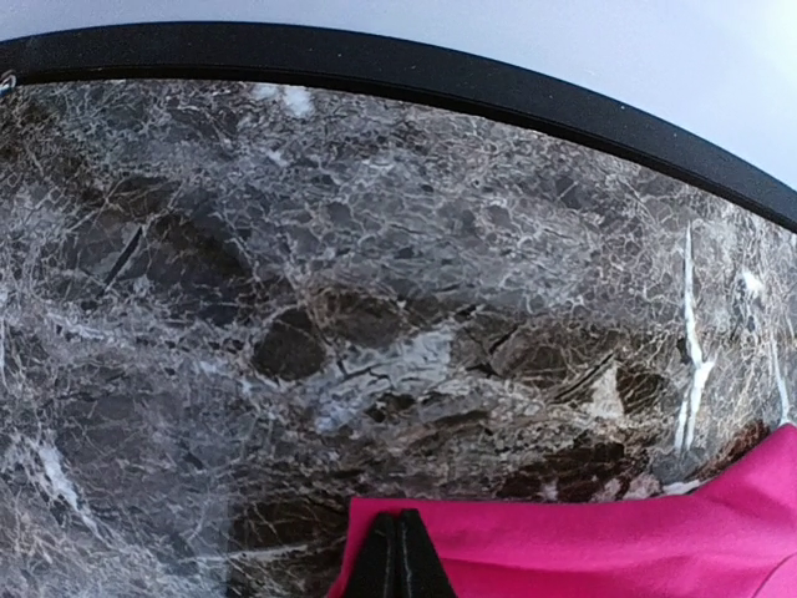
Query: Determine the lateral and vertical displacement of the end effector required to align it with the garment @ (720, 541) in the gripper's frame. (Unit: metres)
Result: right 0.110 and down 0.027
